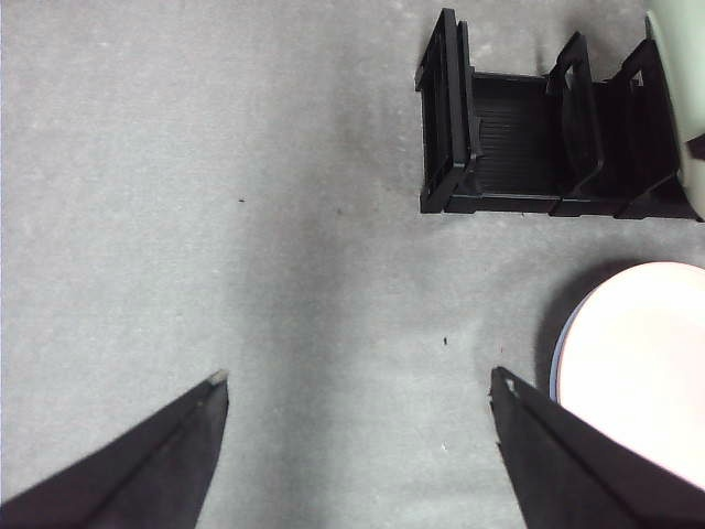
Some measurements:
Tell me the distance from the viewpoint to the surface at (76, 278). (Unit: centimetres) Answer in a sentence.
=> In camera coordinates, the surface at (76, 278) has a depth of 34.3 cm.
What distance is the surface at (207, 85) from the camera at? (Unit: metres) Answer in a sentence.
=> Along the camera's viewing axis, the surface at (207, 85) is 0.394 m out.
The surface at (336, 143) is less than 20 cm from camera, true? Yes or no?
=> no
